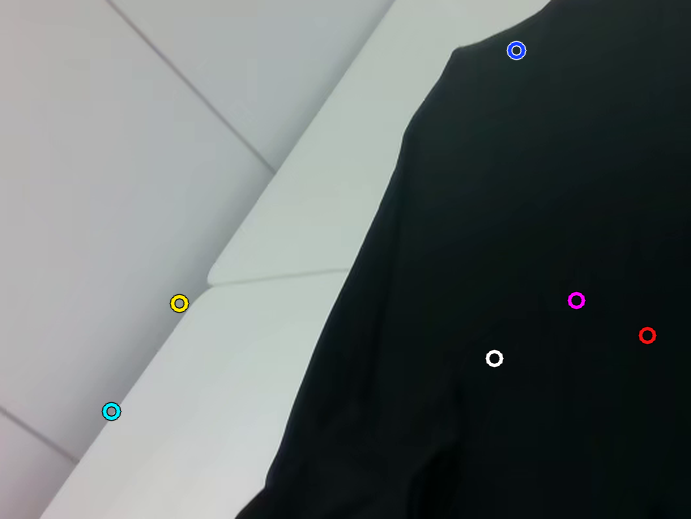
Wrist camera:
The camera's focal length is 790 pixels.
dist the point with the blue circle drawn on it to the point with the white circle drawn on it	0.364 metres
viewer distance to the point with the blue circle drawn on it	0.714 metres
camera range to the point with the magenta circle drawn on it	0.443 metres
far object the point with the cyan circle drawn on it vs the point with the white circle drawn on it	The point with the cyan circle drawn on it
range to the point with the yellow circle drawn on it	0.902 metres
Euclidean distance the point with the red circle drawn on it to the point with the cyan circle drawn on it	0.623 metres
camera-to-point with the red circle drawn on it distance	0.394 metres
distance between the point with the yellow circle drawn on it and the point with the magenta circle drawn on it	0.559 metres
